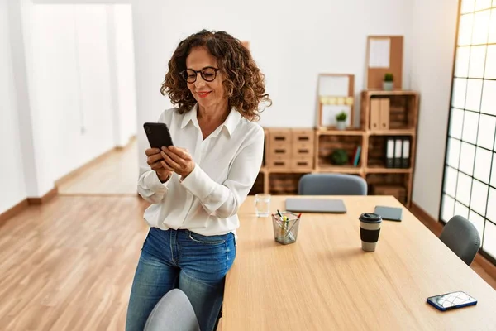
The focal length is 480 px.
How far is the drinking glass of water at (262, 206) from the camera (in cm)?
242.2
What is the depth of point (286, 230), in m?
2.037
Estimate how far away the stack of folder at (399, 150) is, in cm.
491.0
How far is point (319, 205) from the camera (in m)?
2.528
